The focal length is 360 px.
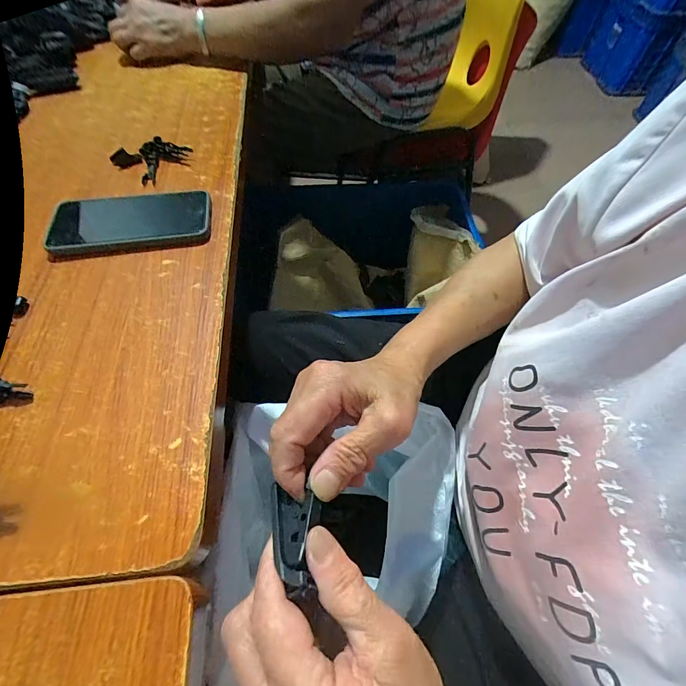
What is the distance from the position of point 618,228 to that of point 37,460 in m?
0.406

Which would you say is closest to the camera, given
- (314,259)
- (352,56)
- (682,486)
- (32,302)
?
(682,486)

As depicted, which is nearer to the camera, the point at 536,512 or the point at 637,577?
the point at 637,577

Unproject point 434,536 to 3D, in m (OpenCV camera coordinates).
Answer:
(0.082, 0.176, 0.330)

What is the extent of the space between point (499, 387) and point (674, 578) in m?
0.129

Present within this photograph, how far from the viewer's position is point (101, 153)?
47.9 centimetres

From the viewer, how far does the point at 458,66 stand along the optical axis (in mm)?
981

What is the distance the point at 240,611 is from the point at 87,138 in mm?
598

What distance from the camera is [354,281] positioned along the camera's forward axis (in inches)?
40.68

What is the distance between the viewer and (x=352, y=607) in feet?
0.559

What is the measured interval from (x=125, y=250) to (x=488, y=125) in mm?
997

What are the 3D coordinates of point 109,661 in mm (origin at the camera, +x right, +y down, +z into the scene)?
(-135, 184, 211)

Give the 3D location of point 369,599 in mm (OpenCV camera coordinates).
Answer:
(13, 122, 174)

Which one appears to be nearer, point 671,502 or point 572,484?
point 671,502

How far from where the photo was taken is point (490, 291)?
1.072ft

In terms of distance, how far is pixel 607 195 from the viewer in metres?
0.202

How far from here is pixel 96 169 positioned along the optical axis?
460 mm

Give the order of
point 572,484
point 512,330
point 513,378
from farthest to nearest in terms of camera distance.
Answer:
point 512,330, point 513,378, point 572,484

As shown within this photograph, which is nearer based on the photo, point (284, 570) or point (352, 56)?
point (284, 570)

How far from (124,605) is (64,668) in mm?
39

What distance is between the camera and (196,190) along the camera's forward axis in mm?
432

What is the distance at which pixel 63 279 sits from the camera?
1.195ft

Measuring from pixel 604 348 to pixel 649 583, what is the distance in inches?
4.39
